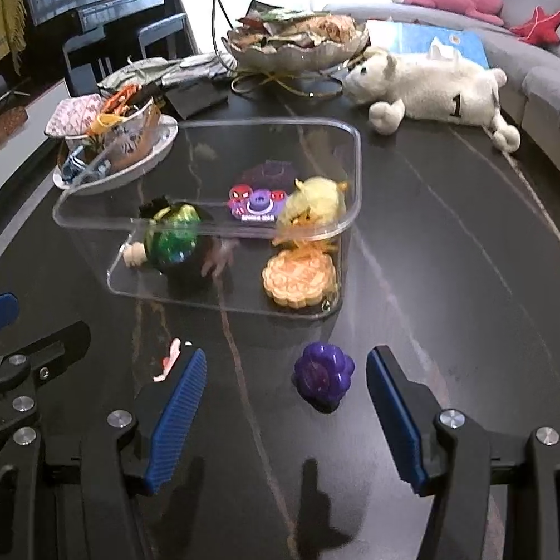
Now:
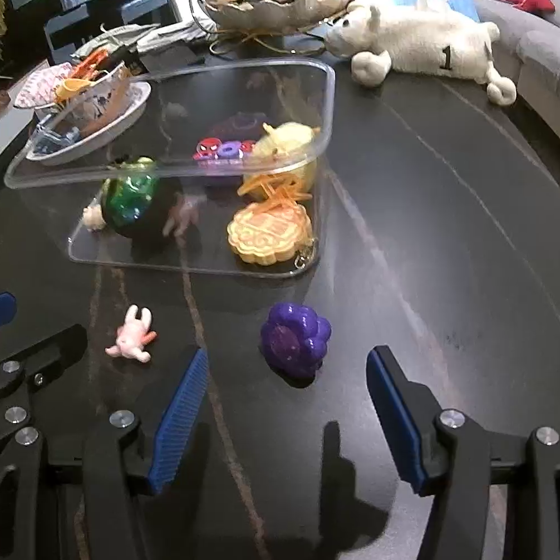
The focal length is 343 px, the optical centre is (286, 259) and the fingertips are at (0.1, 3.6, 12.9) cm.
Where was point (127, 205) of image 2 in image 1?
[173, 249]
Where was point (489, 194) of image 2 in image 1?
[490, 242]
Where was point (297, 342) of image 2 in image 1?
[327, 376]
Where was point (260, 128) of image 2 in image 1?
[290, 182]
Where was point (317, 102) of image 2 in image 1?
[341, 156]
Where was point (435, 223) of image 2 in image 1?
[441, 270]
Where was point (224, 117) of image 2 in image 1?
[253, 163]
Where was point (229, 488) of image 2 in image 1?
[264, 501]
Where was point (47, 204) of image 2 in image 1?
[93, 241]
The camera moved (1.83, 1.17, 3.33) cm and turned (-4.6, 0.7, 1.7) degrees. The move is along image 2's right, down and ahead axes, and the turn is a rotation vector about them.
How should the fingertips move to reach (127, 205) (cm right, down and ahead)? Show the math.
Same point in image 1: (173, 249)
Lens distortion: too large to triangulate
Estimated depth ≈ 21.3 cm
Right of the camera ≈ -10.7 cm
Down from the camera ≈ -3.7 cm
Offset = (right, down, depth) − fingertips = (-10.7, -3.7, 21.3) − (0.1, 3.6, 12.9) = (-10.8, -7.3, 8.4) cm
Would closing now pinch that exact spot? no
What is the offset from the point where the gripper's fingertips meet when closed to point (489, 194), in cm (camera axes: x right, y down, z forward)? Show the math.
Same point in image 1: (490, 242)
Lens distortion: too large to triangulate
Estimated depth ≈ 25.9 cm
Right of the camera ≈ 17.8 cm
Down from the camera ≈ -5.7 cm
Offset = (right, down, depth) − fingertips = (17.8, -5.7, 25.9) − (0.1, 3.6, 12.9) = (17.7, -9.3, 13.0) cm
Would closing now pinch that exact spot? no
